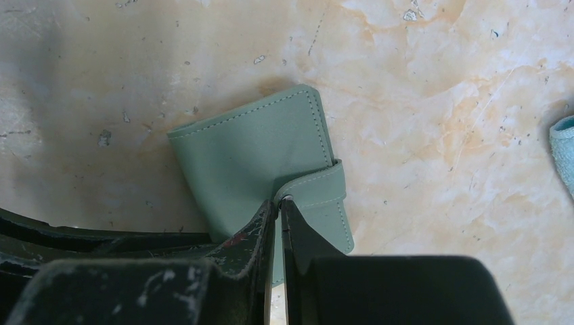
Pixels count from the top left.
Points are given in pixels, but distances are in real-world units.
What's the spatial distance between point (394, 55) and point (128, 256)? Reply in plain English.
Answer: My estimate is 6.8 in.
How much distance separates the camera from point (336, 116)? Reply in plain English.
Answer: 6.6 in.
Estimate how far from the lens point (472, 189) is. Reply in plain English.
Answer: Depth: 8.1 in.
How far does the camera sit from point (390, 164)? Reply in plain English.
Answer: Depth: 7.3 in.
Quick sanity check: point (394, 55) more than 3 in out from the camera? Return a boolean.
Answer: True
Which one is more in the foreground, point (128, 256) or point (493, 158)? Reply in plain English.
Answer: Closer: point (128, 256)
